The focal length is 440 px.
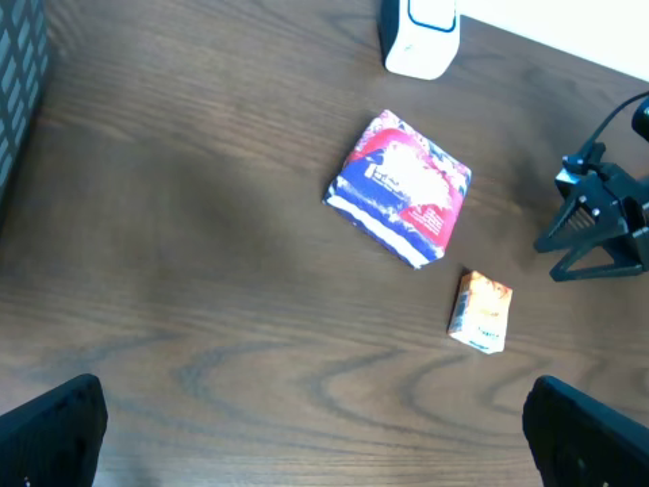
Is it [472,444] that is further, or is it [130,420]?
[472,444]

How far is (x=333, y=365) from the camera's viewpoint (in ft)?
1.375

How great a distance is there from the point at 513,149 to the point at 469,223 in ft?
0.527

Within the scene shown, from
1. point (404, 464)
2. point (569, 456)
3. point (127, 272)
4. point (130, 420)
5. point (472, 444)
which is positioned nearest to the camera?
point (569, 456)

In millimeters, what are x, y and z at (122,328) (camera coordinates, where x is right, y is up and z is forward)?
(-169, -70, 360)

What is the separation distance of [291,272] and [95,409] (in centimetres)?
34.4

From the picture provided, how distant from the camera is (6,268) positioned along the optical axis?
0.342 metres

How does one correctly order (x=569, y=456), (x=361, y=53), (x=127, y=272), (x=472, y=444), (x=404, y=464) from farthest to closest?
1. (x=361, y=53)
2. (x=472, y=444)
3. (x=404, y=464)
4. (x=127, y=272)
5. (x=569, y=456)

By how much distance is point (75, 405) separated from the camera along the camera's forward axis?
0.274 feet

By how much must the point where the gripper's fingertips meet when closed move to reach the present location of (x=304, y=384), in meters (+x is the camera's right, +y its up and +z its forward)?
(-0.015, -0.096, 0.308)

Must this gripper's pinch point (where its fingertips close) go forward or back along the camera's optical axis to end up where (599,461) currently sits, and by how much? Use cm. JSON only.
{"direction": "back", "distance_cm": 2.3}

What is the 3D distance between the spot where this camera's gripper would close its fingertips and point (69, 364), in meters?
0.318

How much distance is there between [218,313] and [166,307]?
0.147 ft

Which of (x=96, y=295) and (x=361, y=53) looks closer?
(x=96, y=295)

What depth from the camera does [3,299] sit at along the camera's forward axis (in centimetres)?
33.4

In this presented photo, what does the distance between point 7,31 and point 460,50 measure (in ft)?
1.893

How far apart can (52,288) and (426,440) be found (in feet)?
1.202

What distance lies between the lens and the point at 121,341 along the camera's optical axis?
0.356 meters

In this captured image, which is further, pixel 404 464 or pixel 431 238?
pixel 431 238

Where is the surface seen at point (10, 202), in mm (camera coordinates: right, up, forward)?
(-264, 35, 359)

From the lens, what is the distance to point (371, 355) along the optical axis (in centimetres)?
43.8

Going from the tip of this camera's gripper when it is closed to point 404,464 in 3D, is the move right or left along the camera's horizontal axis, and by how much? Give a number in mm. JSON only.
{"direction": "right", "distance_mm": 79}

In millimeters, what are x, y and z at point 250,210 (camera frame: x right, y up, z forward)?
(-74, 33, 440)

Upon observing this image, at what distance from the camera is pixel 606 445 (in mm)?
70

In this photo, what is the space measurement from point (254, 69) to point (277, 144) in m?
0.098

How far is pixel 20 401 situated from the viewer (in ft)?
1.042

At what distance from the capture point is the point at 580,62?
774 millimetres
